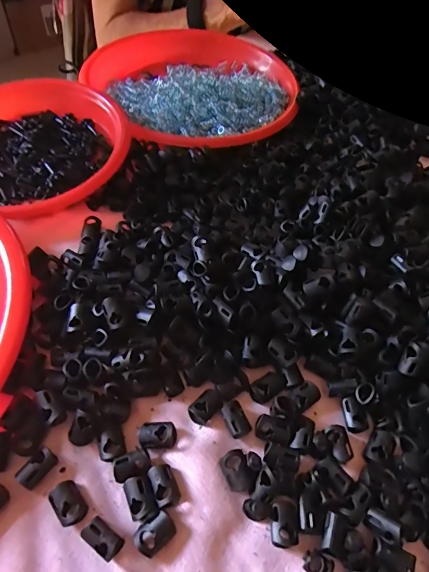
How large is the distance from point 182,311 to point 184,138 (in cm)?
19.2

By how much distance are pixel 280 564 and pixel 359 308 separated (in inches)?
5.86

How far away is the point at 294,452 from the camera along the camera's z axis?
21.8 cm

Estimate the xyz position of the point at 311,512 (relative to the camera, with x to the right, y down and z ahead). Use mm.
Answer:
(50, 117, 202)

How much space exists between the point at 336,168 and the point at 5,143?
292mm

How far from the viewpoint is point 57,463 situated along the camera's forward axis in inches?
8.46

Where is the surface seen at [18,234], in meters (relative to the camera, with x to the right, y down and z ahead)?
(-0.142, -0.037, 0.283)

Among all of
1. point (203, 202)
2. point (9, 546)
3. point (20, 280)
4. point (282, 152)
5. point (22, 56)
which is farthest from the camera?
point (22, 56)

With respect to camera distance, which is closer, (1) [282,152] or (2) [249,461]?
(2) [249,461]

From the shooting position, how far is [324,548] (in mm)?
195

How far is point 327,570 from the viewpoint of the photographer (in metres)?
0.190

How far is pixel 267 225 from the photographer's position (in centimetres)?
32.6

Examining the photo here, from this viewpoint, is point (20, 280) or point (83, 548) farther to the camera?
point (20, 280)

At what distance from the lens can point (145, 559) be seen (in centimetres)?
19.4

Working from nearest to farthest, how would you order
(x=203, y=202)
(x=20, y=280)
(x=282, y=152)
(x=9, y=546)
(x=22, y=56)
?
1. (x=9, y=546)
2. (x=20, y=280)
3. (x=203, y=202)
4. (x=282, y=152)
5. (x=22, y=56)

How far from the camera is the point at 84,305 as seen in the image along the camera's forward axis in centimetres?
25.1

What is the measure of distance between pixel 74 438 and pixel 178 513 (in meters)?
0.070

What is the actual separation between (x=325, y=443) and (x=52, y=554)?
152 millimetres

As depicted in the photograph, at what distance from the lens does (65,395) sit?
0.736 feet

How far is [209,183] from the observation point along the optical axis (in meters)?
0.340

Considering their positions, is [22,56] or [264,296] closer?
[264,296]

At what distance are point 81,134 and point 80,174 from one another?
51mm

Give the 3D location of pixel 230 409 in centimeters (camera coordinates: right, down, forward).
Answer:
(1.0, 7.3, 23.0)
